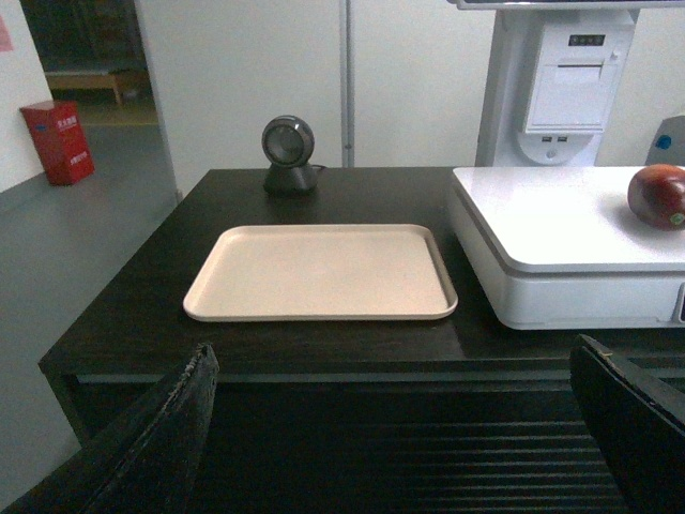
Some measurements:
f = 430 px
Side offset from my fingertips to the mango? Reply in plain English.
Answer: Centering the tool tip on the mango calls for a sideways translation of 289 mm right.
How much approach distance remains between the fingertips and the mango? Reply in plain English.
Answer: Depth-wise, along the approach, the mango lies in front of the fingers by 314 mm.
